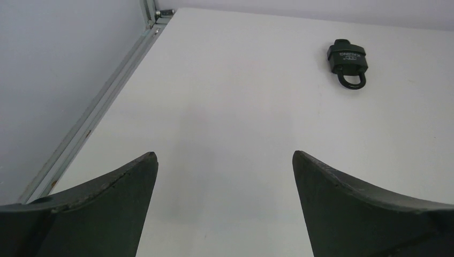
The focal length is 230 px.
The black padlock at (x=346, y=53) is located 32.2 cm from the end effector's fingertips.
